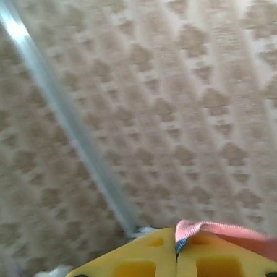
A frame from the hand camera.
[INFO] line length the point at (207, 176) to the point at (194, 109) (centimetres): 20
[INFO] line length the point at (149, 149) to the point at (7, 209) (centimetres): 41
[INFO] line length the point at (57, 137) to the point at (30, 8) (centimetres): 37
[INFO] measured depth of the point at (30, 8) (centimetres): 76
